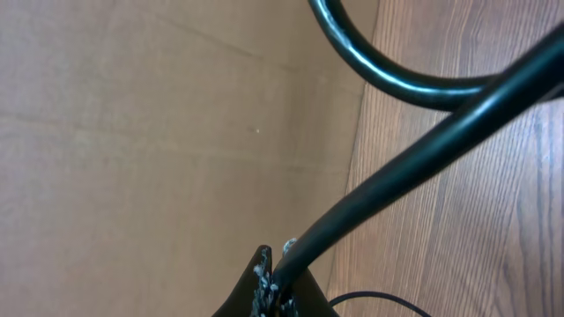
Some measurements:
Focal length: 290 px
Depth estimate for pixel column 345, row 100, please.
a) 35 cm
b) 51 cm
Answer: b)
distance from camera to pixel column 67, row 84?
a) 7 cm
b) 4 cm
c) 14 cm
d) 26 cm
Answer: d)
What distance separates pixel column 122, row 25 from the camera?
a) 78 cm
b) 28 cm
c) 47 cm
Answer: b)
